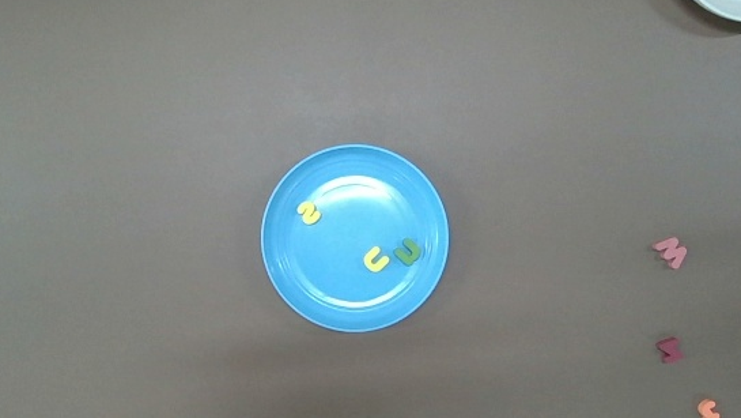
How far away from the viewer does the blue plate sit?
About 57.2 cm

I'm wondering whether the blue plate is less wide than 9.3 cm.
No

